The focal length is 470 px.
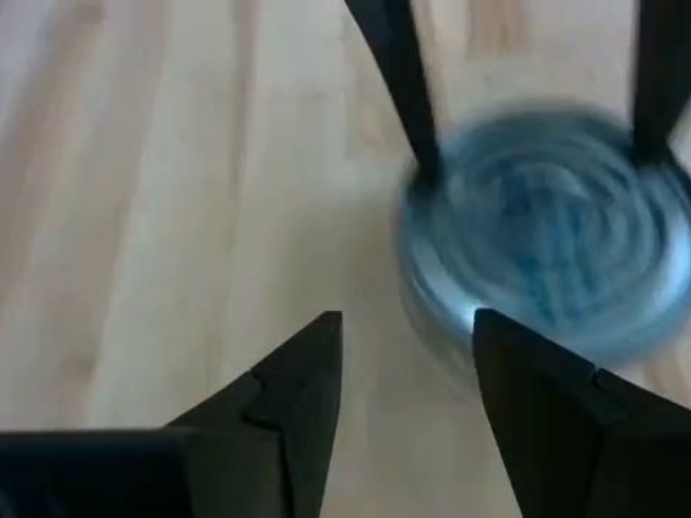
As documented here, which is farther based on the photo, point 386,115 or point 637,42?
point 386,115

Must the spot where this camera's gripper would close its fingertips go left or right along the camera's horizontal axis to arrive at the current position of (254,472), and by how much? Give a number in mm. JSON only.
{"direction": "left", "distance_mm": 27}

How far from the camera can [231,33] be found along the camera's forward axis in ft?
0.787

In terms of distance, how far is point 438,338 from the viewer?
14.9 centimetres

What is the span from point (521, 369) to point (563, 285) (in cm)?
5.3

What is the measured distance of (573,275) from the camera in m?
0.122

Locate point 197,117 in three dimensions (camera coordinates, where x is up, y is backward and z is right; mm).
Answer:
(64, -216, -66)

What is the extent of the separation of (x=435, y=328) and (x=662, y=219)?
72 millimetres

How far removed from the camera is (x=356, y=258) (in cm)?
16.8

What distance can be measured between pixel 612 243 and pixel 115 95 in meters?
0.228

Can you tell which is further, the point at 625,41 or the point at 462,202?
the point at 625,41

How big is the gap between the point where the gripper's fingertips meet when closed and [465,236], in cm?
4.0

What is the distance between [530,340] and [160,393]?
124 millimetres

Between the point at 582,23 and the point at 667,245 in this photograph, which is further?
the point at 582,23

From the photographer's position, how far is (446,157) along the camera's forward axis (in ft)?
0.474

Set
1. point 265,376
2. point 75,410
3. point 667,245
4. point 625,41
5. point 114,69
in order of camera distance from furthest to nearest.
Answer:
point 114,69, point 625,41, point 75,410, point 667,245, point 265,376

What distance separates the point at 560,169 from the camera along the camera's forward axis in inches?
5.30

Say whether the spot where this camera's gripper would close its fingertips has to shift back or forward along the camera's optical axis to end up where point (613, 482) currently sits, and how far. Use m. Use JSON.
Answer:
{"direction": "back", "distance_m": 0.054}

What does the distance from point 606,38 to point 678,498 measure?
20.6 cm

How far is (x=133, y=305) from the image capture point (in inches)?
6.96

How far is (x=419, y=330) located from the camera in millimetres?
152

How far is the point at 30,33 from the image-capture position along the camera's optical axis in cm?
27.4

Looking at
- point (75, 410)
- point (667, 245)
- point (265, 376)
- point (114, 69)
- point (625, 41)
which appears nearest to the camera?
point (265, 376)

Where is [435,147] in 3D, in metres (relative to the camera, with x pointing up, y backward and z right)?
(0.033, -0.139, 0.027)

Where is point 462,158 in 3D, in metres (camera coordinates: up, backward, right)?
(0.031, -0.143, 0.036)

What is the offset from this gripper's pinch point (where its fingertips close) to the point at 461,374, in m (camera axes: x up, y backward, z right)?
(-0.018, -0.034, 0.018)

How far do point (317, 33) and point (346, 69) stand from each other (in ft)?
0.103
